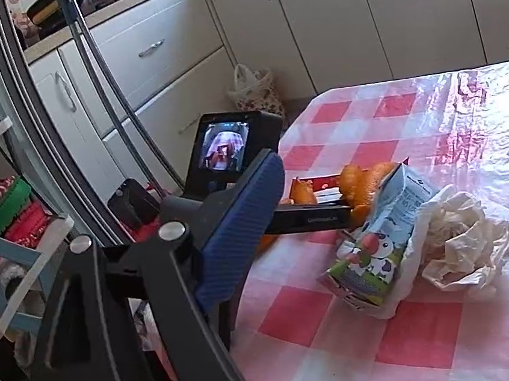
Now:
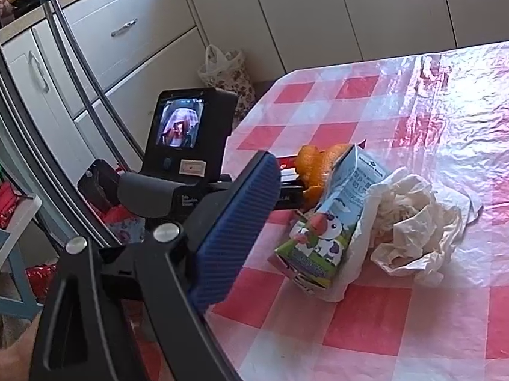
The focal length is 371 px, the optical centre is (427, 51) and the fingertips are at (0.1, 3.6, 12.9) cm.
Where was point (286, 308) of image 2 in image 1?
[335, 327]
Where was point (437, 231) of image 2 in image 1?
[487, 245]
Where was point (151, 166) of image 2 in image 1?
[194, 189]
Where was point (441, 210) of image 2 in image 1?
[490, 225]
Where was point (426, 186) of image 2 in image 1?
[475, 202]
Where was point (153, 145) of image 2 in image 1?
[196, 168]
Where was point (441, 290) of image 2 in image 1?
[493, 303]
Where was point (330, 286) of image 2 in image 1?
[382, 303]
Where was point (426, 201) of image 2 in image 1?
[475, 217]
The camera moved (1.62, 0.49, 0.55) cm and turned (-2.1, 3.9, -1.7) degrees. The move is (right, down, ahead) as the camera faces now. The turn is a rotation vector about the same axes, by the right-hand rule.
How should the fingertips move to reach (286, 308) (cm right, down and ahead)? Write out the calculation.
Same point in image 1: (335, 327)
Lens distortion: too large to triangulate
Depth by eye ≈ 21.6 cm
Right of the camera ≈ -10.7 cm
Down from the camera ≈ 19.6 cm
Offset = (right, down, depth) − fingertips = (-10.7, 19.6, 21.6) − (0.1, 3.6, 12.9) = (-10.8, 16.0, 8.7) cm
If I closed now, would that point be between the fingertips? no
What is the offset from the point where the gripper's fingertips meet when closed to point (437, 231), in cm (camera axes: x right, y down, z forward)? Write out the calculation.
Same point in image 1: (487, 245)
Lens distortion: too large to triangulate
Depth by eye ≈ 24.4 cm
Right of the camera ≈ 0.7 cm
Down from the camera ≈ 12.9 cm
Offset = (right, down, depth) − fingertips = (0.7, 12.9, 24.4) − (0.1, 3.6, 12.9) = (0.6, 9.3, 11.5) cm
If I closed now, would that point be between the fingertips? no
